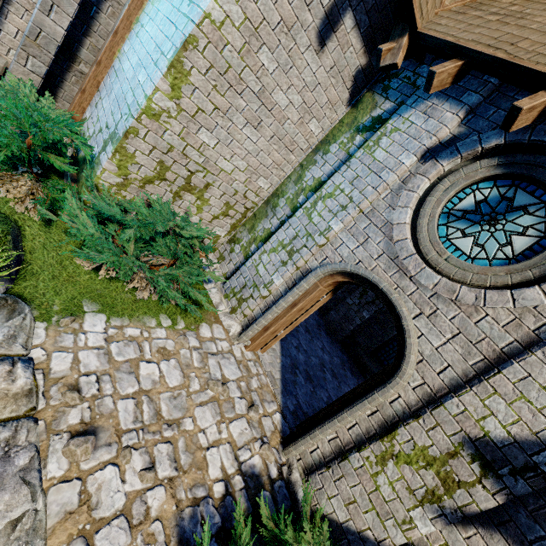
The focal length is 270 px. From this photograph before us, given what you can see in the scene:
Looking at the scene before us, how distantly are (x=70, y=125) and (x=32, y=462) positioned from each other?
15.9 ft

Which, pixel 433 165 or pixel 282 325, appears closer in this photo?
pixel 433 165

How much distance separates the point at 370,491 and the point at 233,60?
20.8 ft

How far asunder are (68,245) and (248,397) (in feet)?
12.6

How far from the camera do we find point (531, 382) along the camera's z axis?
9.61 ft

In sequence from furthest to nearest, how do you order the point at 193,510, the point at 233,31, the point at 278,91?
1. the point at 278,91
2. the point at 233,31
3. the point at 193,510

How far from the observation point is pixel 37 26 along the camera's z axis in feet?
15.4

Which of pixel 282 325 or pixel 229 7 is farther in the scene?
pixel 282 325

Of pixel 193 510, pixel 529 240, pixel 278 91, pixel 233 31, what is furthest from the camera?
pixel 278 91

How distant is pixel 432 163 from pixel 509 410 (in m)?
3.39

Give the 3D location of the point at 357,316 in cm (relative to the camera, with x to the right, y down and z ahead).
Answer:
(297, 155, 965)

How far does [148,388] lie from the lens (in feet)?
12.2

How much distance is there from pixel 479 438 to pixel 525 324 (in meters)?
1.40

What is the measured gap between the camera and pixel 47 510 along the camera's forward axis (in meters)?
2.45

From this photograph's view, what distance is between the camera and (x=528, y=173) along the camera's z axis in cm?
359

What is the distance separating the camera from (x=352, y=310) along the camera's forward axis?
9.79 meters

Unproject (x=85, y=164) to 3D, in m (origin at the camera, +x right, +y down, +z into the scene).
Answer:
(-3.38, -1.96, 4.92)

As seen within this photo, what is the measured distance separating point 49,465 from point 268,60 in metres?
5.83

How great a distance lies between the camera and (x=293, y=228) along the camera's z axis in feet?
17.6

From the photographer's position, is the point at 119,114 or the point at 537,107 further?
the point at 119,114

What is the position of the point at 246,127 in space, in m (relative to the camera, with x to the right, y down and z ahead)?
(-0.47, -2.62, 4.92)

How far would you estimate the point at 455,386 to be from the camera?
3385 mm

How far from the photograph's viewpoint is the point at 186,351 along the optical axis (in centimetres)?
452
